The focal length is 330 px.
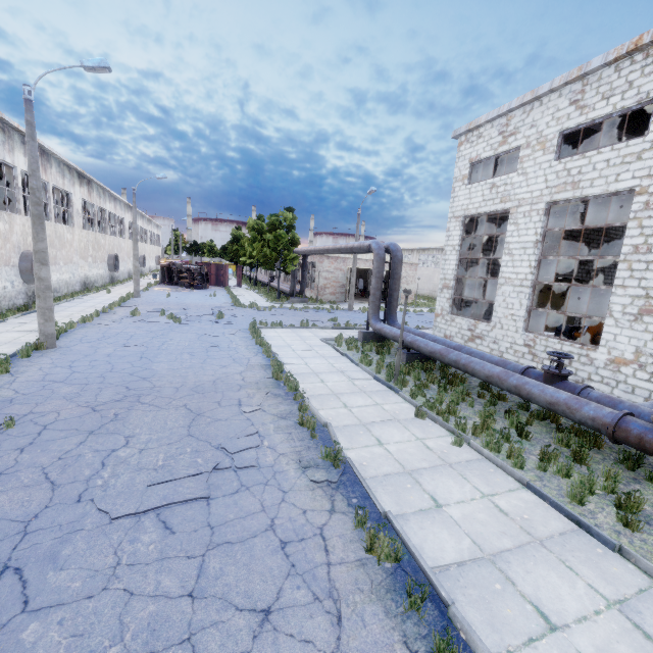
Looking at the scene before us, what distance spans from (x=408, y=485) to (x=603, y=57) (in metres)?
14.7

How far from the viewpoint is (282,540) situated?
4.63 m

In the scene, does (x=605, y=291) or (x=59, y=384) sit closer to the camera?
(x=59, y=384)

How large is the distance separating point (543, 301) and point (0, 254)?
108ft

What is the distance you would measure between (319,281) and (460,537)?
31.7 metres

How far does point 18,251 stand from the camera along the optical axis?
18484 mm

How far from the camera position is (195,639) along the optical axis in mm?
3352

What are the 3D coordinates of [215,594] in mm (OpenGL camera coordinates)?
(-1293, -3129, -3814)

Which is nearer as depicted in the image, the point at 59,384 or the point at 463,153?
the point at 59,384

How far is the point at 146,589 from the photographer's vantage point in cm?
381

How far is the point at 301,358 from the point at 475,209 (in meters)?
11.2

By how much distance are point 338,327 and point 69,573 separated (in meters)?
17.5

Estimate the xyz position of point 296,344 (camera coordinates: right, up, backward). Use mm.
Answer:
(-1475, -875, -16000)

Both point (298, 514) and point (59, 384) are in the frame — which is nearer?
point (298, 514)

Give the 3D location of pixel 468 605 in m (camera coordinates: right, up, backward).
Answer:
(1.70, -3.34, -3.91)

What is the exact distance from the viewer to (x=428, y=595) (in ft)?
13.1

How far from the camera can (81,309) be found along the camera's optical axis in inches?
815

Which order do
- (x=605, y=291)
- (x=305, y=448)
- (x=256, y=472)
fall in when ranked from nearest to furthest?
(x=256, y=472) < (x=305, y=448) < (x=605, y=291)

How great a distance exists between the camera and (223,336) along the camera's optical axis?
651 inches

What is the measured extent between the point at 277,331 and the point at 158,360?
7.60 metres

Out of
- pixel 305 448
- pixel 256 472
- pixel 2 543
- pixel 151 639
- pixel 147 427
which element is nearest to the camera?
pixel 151 639

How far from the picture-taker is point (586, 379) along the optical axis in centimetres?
1130

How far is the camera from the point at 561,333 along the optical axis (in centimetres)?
1558
